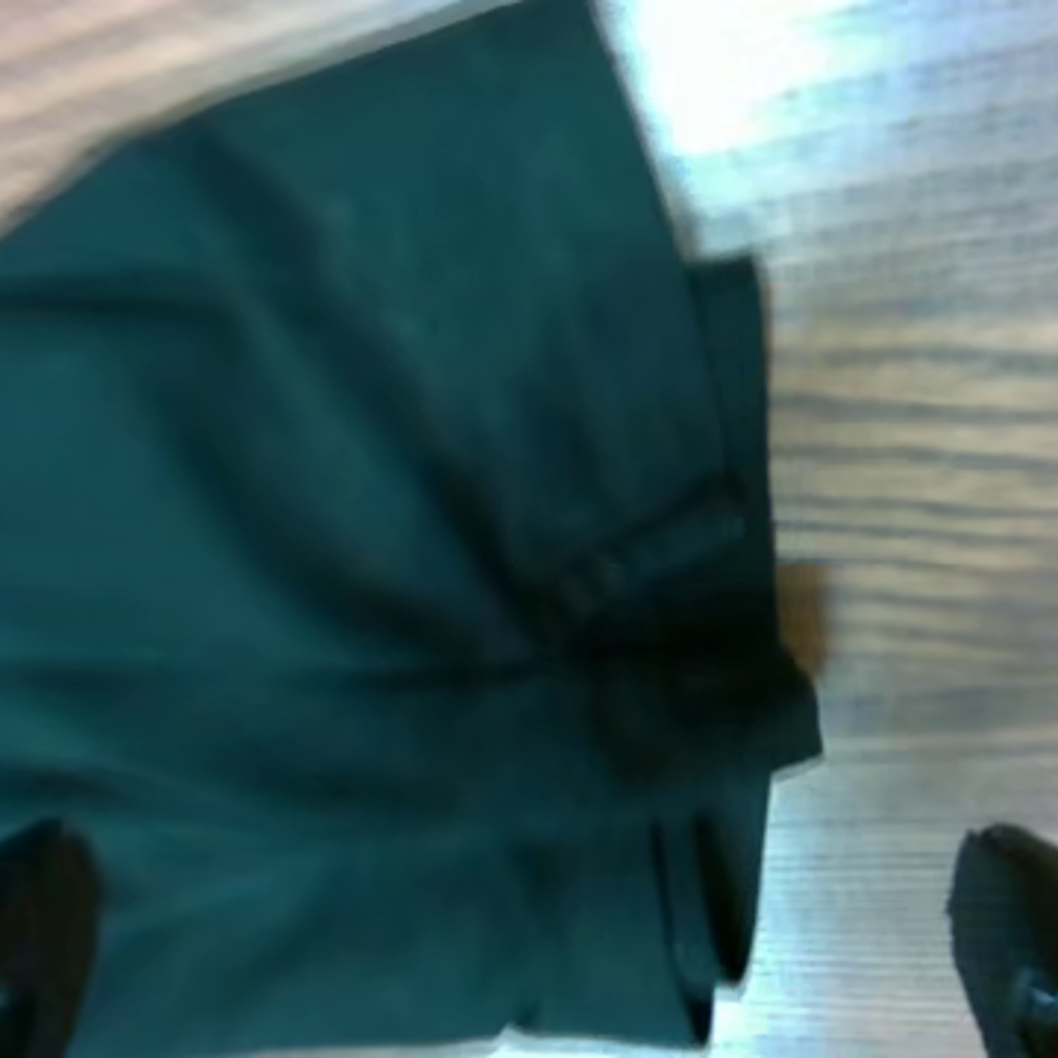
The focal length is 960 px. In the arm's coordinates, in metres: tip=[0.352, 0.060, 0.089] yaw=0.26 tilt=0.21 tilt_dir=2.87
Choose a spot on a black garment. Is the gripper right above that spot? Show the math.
Black garment: at (216, 539)
Spot straight below the gripper: (614, 553)
Gap right in the picture ≈ -0.081 m
Gap up in the picture ≈ 0.000 m
Picture right, in the arm's axes = (cos(yaw), sin(yaw)) = (cos(0.26), sin(0.26)) = (0.966, 0.257)
Picture up, in the arm's axes = (-sin(yaw), cos(yaw)) = (-0.257, 0.966)
Move = gap right × picture right + gap up × picture up = -0.081 × (0.966, 0.257) + 0.000 × (-0.257, 0.966) = (-0.078, -0.021) m
Target = tip + move = (0.352, 0.060) + (-0.078, -0.021) = (0.274, 0.039) m
Distance to move = √((-0.078)² + (-0.021)²) = 0.081 m
Lined up (within 0.02 m)? 0.081 ≥ 0.02, so no
